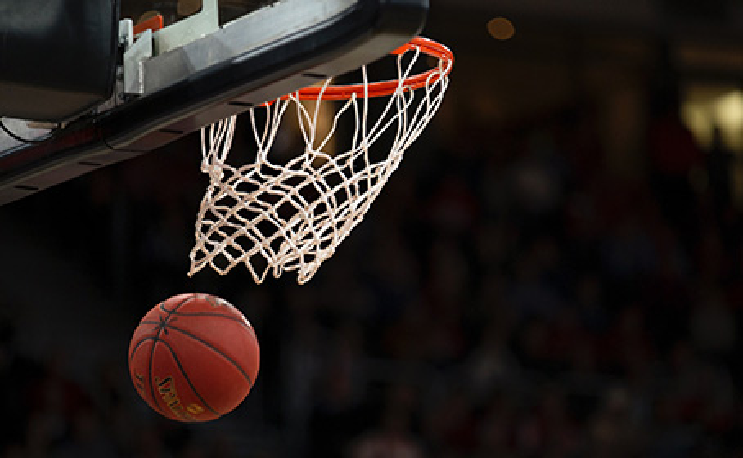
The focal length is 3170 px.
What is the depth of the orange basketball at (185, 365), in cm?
578.1
